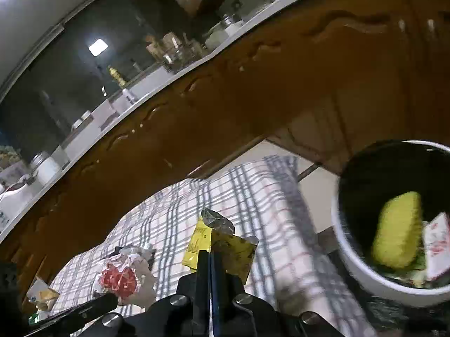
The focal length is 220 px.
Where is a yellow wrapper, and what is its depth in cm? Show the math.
Position in the image: (237, 251)
Opposite edges: (190, 240), (251, 264)
Size in pixels = sqrt((251 - 190)**2 + (264 - 240)**2) = 66 px
True size ~ 4.8 cm
Distance from the camera = focal length * true size / size in pixels = 220 * 4.8 / 66 = 16.0 cm
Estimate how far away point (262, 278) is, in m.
0.223
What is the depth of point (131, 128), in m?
1.396
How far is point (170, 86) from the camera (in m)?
1.318
